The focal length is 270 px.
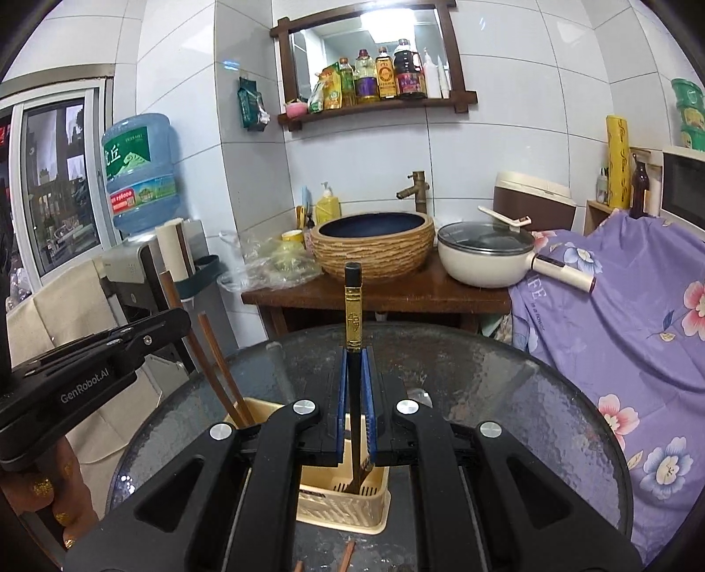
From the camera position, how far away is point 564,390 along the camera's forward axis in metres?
0.322

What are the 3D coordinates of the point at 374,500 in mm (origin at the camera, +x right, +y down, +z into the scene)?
(14, 142, 136)

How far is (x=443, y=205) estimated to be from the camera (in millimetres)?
990

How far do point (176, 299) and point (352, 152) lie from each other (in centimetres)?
100.6

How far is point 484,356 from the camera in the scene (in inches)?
17.61

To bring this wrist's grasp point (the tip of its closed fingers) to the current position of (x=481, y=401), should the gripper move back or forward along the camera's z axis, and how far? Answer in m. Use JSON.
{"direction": "forward", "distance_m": 0.228}

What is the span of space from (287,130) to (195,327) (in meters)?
0.872

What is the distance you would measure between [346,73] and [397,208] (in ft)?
1.915

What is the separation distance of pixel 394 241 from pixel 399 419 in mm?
629

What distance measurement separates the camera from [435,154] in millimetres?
912

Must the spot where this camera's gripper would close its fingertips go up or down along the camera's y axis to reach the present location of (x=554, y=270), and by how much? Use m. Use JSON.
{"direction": "up", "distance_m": 0.068}

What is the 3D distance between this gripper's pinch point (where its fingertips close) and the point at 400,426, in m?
0.055

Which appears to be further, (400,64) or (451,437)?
(400,64)

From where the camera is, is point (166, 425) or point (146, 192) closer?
point (166, 425)

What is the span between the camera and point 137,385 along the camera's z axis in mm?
809

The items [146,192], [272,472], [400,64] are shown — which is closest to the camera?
[272,472]

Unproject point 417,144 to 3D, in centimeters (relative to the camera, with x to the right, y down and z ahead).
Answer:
(24.9, -53.1, 91.3)

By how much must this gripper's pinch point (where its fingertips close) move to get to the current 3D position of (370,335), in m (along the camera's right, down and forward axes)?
(0.036, 0.073, 0.432)

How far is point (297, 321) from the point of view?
35.79 inches

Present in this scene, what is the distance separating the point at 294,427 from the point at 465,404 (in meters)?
0.371

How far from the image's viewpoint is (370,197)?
105.4 centimetres

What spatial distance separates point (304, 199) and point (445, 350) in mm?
864

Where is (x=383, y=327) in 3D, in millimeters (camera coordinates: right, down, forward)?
(68, 95, 582)

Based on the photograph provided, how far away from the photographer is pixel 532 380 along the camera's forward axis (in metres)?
0.363

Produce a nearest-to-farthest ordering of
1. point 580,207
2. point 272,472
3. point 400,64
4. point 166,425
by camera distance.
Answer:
point 272,472 < point 166,425 < point 400,64 < point 580,207

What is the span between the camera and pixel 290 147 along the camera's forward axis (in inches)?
41.00

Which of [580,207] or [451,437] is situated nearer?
[451,437]
